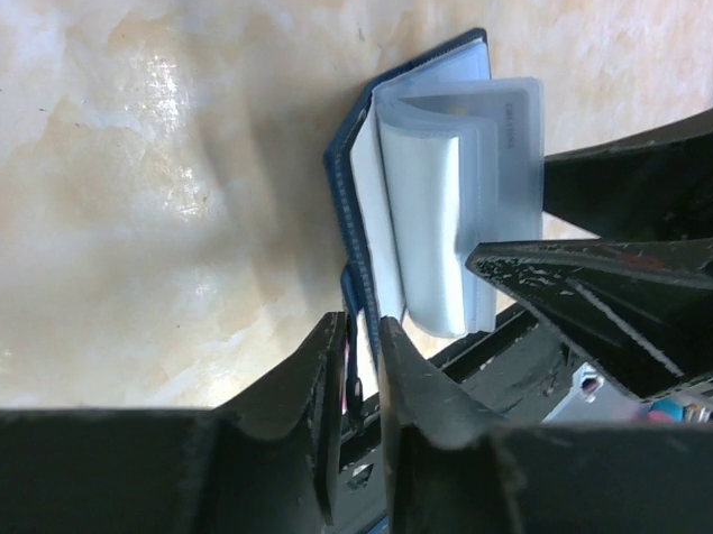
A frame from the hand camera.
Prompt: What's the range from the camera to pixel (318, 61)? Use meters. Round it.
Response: 0.18

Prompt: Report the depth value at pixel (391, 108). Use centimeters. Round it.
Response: 19

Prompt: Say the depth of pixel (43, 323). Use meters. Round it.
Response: 0.14

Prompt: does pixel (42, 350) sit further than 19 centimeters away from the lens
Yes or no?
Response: no

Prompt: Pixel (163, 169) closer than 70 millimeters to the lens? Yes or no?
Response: no

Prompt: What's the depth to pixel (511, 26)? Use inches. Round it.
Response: 10

